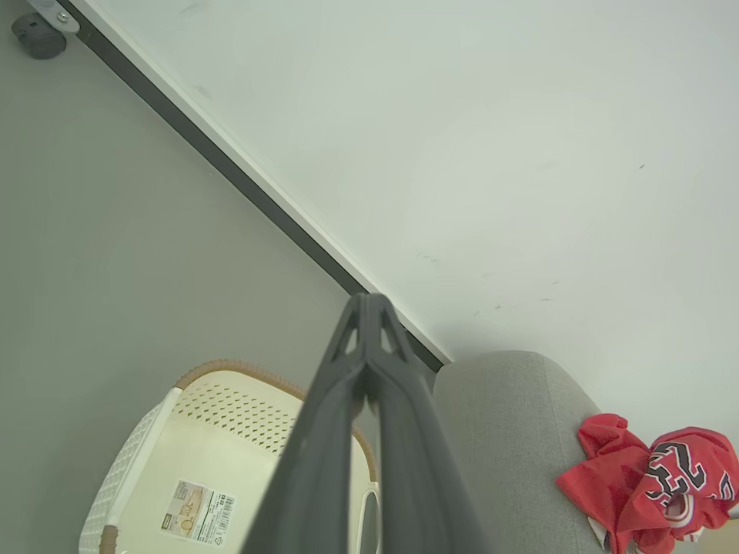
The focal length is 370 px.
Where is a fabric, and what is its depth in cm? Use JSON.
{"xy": [657, 491], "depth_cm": 45.1}
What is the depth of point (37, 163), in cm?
46.0
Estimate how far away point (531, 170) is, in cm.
61.0
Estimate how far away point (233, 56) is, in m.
0.562
